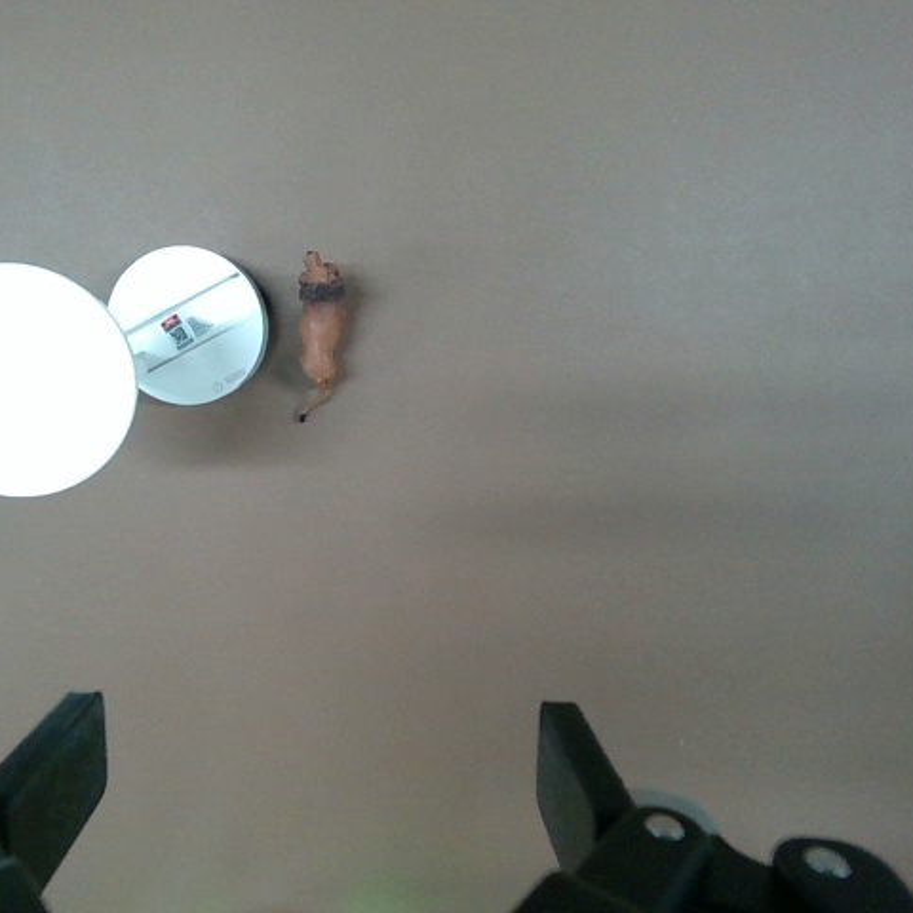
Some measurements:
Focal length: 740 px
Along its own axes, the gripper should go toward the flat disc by 0.171 m to the left and 0.086 m up.
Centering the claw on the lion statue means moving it 0.026 m to the left and 0.124 m up.
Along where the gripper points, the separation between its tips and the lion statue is 0.380 m.
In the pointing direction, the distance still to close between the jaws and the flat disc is 0.215 m.
